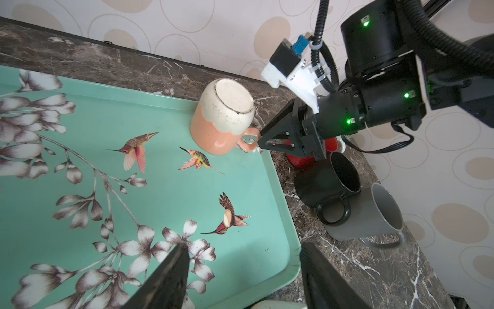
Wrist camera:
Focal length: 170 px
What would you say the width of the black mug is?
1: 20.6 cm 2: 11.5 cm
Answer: 2
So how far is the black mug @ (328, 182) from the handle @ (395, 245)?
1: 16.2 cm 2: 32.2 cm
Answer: 1
